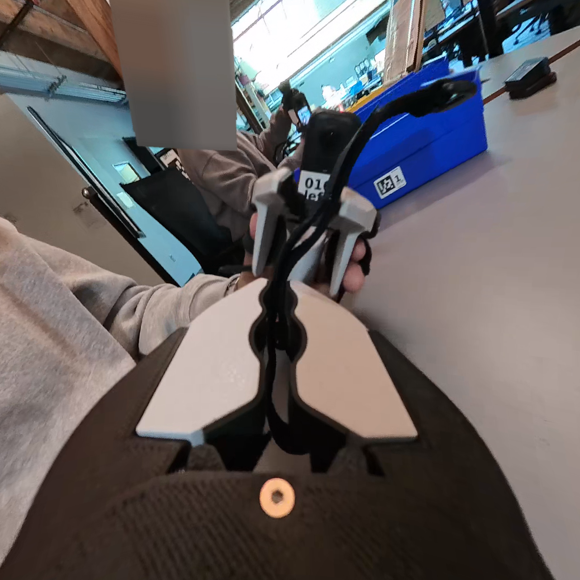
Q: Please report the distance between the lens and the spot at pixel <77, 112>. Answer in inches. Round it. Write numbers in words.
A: one hundred fifty-four inches
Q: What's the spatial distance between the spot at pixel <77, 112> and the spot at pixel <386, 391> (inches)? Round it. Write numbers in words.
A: two hundred fourteen inches
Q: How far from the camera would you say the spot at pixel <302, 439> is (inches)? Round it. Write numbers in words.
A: three inches
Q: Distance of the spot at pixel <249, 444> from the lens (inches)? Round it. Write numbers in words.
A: nine inches
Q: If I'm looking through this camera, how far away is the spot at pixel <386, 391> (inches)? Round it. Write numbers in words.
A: three inches
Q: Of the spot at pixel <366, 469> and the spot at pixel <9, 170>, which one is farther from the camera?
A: the spot at pixel <9, 170>
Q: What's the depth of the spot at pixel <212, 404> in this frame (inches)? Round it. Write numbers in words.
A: three inches
